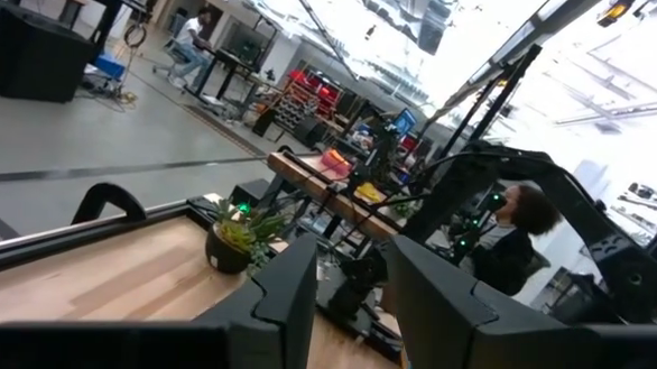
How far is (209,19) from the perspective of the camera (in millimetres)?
5292

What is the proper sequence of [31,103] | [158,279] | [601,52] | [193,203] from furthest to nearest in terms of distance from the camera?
[601,52]
[31,103]
[193,203]
[158,279]

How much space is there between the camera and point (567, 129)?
4.205 m

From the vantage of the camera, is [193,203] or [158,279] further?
[193,203]

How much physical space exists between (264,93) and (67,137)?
330.2 centimetres

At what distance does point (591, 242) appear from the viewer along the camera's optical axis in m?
0.514

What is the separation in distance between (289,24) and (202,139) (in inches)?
87.32

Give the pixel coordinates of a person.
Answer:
[514,224]

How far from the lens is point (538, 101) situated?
4.302 meters

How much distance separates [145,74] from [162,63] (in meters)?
0.298

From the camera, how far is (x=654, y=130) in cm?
343.3

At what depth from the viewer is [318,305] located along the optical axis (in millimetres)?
663

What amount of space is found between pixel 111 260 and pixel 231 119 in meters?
5.460

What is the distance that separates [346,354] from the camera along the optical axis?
601 mm

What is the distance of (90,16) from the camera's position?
11.957ft

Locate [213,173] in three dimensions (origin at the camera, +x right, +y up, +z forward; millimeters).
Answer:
(-1145, 111, 3608)

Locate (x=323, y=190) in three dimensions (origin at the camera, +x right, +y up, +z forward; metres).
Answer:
(-0.024, -0.026, 1.693)

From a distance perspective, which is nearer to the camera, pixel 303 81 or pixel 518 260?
pixel 518 260
